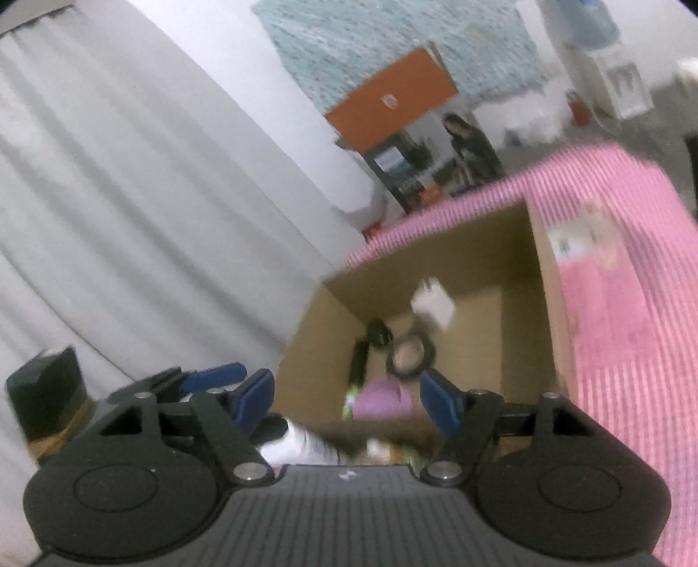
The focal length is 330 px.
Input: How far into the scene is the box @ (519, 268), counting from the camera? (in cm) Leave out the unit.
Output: 35.0
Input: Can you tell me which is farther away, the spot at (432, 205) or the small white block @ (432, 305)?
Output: spot at (432, 205)
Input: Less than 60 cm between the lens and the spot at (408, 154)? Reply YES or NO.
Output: NO.
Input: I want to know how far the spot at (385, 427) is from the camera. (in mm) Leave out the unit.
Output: 239
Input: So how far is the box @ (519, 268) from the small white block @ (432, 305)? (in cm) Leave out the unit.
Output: 11.3
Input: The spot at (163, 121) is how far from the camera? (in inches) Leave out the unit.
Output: 46.5
